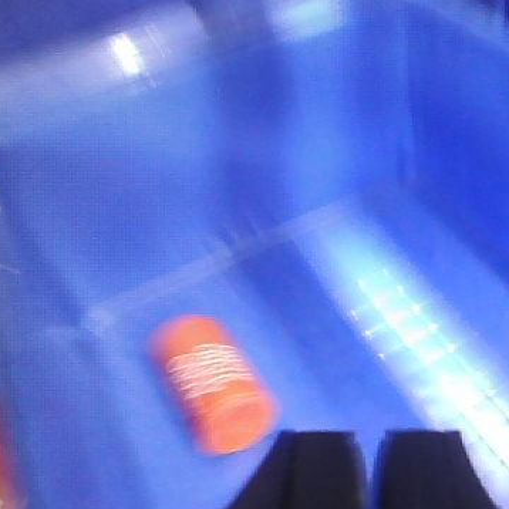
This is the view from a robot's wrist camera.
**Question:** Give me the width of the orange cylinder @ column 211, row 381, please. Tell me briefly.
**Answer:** Approximately 4.9 cm.

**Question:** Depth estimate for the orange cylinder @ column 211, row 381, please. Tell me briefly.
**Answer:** Depth: 42.6 cm.

